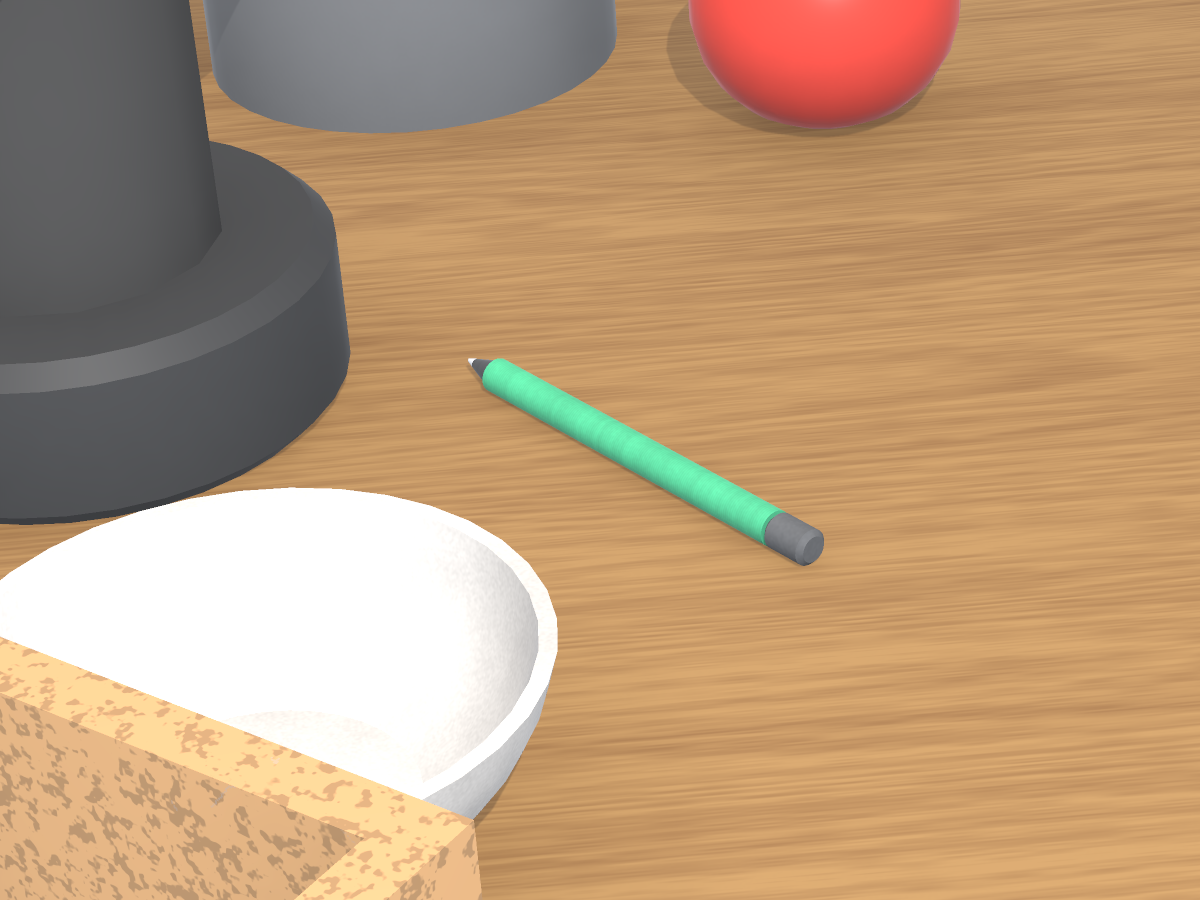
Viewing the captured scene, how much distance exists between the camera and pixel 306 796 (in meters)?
0.36

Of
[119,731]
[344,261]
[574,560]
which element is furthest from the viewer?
[344,261]

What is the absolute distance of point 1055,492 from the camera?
55.4 cm

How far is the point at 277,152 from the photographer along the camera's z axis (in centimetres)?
70.3

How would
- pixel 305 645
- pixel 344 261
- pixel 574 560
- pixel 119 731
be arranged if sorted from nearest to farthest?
pixel 119 731
pixel 305 645
pixel 574 560
pixel 344 261

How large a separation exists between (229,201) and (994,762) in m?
0.21

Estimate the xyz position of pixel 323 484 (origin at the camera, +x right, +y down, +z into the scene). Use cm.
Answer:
(-5.3, 0.7, 57.3)

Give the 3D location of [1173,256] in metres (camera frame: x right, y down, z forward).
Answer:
(0.121, -0.041, 0.630)

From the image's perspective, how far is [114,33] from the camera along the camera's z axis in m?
0.54

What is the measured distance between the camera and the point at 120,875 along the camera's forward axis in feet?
1.29

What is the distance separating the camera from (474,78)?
70.4cm

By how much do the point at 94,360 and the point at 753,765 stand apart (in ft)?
0.49

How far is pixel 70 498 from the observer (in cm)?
55.9

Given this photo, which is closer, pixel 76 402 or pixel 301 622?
pixel 301 622

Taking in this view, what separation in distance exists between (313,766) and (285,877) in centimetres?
1.4

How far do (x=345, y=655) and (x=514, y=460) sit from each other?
0.272 feet

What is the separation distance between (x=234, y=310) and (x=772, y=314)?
0.392 ft

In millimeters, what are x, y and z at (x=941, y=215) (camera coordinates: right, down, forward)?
(75, -51, 653)

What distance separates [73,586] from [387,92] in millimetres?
236

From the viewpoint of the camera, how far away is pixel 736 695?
50.5cm

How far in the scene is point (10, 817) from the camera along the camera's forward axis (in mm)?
401

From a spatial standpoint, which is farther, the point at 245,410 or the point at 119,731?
the point at 245,410
